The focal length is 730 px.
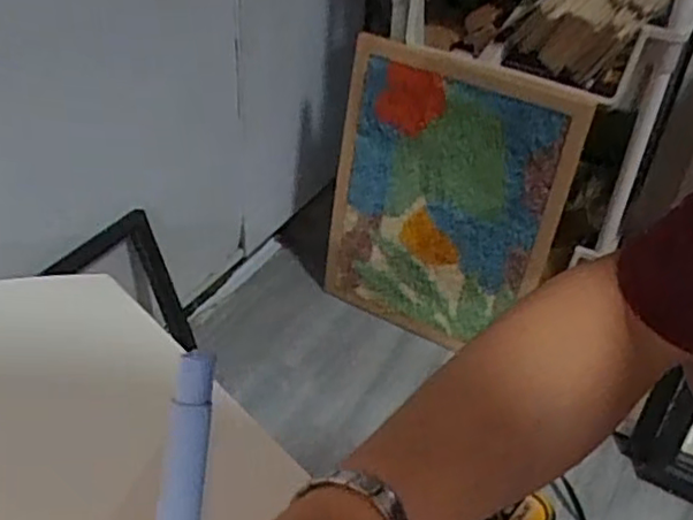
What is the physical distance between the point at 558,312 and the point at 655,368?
7.2cm

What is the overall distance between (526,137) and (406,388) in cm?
34.9

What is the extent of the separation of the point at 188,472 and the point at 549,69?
2.343ft

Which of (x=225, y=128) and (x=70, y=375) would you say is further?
(x=225, y=128)

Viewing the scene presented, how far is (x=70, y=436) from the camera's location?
0.341 metres

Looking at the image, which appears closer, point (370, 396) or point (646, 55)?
point (646, 55)

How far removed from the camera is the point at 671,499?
800mm

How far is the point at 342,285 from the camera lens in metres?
1.036

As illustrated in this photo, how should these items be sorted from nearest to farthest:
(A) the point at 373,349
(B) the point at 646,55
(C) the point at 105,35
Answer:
(C) the point at 105,35, (B) the point at 646,55, (A) the point at 373,349

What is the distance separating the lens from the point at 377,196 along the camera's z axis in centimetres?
92.9

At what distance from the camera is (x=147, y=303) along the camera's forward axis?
0.769 metres

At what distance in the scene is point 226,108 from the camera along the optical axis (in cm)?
89.7

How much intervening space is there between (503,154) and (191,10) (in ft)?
1.208

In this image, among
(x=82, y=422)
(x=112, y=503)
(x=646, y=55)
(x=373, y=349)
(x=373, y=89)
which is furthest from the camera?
(x=373, y=349)

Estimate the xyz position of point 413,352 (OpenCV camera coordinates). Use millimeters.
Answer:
(90, 124, 971)

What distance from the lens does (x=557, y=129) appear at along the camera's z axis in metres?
0.777

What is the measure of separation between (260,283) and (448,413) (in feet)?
2.535

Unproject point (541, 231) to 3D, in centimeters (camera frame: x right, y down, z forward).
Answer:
(22.6, -3.3, 84.3)

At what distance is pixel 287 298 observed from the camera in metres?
1.057

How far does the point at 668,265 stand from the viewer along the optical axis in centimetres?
35.7

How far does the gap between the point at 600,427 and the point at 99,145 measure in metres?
0.659

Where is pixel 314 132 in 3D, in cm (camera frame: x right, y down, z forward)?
(-4.8, -19.5, 111.4)

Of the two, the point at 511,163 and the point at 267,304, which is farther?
the point at 267,304
